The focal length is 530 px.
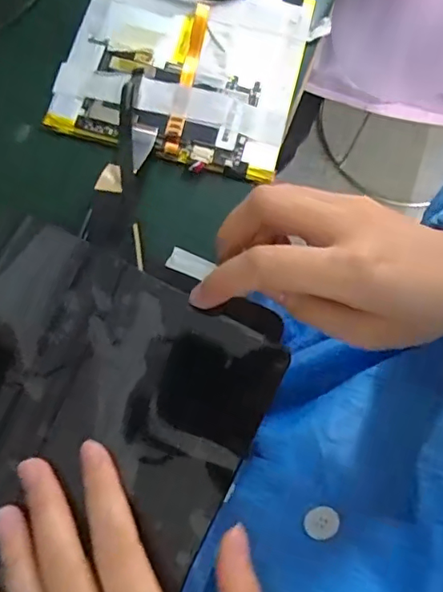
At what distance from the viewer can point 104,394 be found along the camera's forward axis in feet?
0.752

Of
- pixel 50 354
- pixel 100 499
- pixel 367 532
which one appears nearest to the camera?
pixel 100 499

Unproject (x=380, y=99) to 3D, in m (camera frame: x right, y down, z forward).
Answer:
(0.212, -0.263, 0.711)

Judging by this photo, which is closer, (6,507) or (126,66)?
(6,507)

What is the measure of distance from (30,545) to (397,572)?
0.164m

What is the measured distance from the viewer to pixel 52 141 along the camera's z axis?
0.286 m

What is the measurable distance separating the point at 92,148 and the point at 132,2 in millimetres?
97

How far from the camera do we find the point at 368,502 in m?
0.291

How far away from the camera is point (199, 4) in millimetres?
306

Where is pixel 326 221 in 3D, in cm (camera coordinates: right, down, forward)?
(4.3, -3.1, 21.8)

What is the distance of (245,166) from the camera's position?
285 mm

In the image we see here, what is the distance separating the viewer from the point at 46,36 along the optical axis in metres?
0.302

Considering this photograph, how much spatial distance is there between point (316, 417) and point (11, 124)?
0.261 metres

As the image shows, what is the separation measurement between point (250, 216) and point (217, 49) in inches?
5.33

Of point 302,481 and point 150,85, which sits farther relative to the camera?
point 302,481

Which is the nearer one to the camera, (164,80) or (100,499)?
(100,499)

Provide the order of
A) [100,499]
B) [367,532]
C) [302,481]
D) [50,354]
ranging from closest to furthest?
[100,499]
[50,354]
[367,532]
[302,481]

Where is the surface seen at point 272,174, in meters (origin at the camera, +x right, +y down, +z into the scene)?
(0.028, -0.066, 0.286)

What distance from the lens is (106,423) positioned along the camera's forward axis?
0.226 metres

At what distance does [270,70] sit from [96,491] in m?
0.237

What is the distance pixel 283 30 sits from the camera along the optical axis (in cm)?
30.7

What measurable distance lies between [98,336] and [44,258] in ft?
0.155

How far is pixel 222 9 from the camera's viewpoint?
12.06 inches
